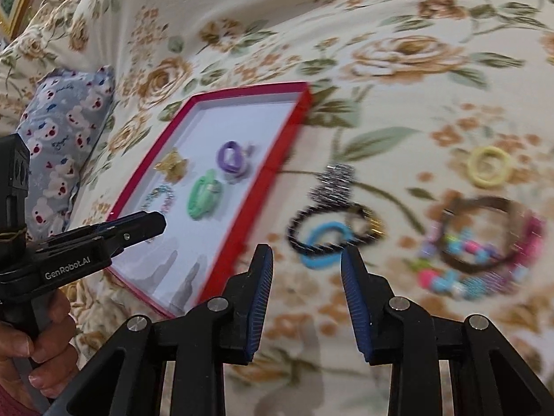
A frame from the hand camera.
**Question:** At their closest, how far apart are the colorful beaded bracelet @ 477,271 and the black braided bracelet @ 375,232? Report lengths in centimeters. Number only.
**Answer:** 3.2

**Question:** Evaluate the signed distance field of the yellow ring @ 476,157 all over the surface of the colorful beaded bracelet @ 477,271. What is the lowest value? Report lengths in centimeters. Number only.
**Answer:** 1.0

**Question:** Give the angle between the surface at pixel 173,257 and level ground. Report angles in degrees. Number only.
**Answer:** 3

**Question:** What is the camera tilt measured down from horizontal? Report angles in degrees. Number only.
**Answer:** 49

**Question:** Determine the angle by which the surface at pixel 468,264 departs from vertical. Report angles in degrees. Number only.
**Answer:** 78

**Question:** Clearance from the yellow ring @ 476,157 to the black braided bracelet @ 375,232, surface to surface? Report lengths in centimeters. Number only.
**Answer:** 8.0

